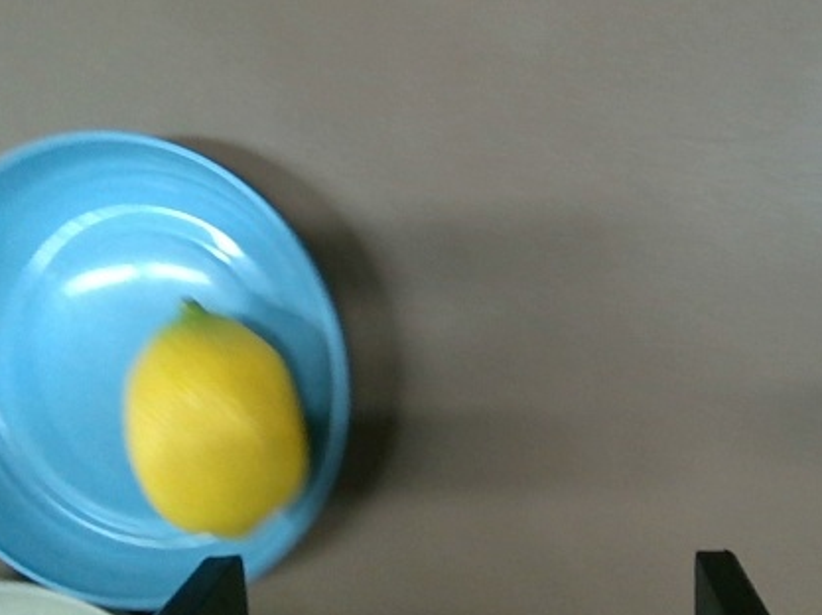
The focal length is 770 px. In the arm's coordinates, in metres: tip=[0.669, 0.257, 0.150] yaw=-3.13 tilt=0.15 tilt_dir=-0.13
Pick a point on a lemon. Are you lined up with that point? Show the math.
Lemon: pixel (213, 414)
Spot straight below the gripper: (546, 395)
Offset right in the image ≈ -0.118 m
Offset up in the image ≈ 0.002 m
Image right, in the arm's axes = (cos(yaw), sin(yaw)) = (cos(-3.13), sin(-3.13)) = (-1.000, -0.012)
Image up, in the arm's axes = (-sin(yaw), cos(yaw)) = (0.012, -1.000)
Move = offset right × image right + offset up × image up = -0.118 × (-1.000, -0.012) + 0.002 × (0.012, -1.000) = (0.118, -0.001) m
New position = tip + move = (0.669, 0.257) + (0.118, -0.001) = (0.787, 0.256) m
Length of the move = √(0.118² + (-0.001)²) = 0.118 m
Lined up (within 0.02 m)? 0.118 ≥ 0.02, so no
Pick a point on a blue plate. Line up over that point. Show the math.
Blue plate: pixel (56, 261)
Spot straight below the gripper: (546, 395)
Offset right in the image ≈ -0.211 m
Offset up in the image ≈ 0.056 m
Image right, in the arm's axes = (cos(yaw), sin(yaw)) = (cos(-3.13), sin(-3.13)) = (-1.000, -0.012)
Image up, in the arm's axes = (-sin(yaw), cos(yaw)) = (0.012, -1.000)
Move = offset right × image right + offset up × image up = -0.211 × (-1.000, -0.012) + 0.056 × (0.012, -1.000) = (0.212, -0.053) m
New position = tip + move = (0.669, 0.257) + (0.212, -0.053) = (0.881, 0.204) m
Length of the move = √(0.212² + (-0.053)²) = 0.219 m
Lined up before moving (within 0.02 m)? 0.219 ≥ 0.02, so no
